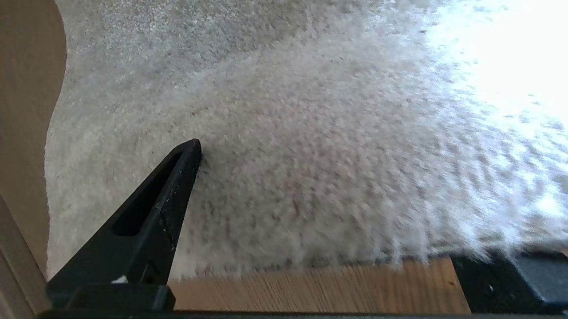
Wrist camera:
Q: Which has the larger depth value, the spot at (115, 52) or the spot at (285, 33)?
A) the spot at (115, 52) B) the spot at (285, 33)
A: A
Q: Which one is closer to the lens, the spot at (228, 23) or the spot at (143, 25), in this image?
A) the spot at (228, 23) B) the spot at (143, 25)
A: A
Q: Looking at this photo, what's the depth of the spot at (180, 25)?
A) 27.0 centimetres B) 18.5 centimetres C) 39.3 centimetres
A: B
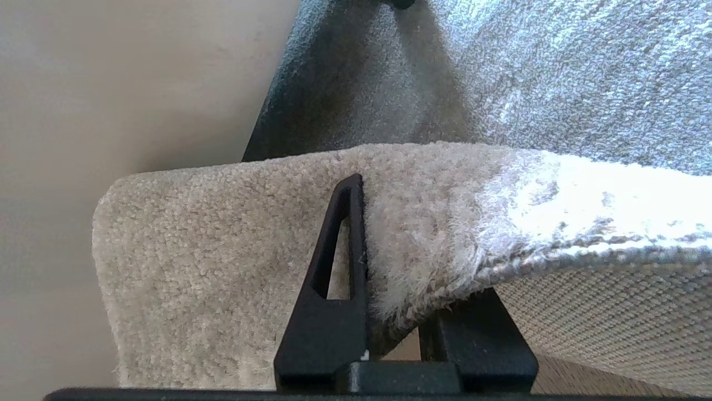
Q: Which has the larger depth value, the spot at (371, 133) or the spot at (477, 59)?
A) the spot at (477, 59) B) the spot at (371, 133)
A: B
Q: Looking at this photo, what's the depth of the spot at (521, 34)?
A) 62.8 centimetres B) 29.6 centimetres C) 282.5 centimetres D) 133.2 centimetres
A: B
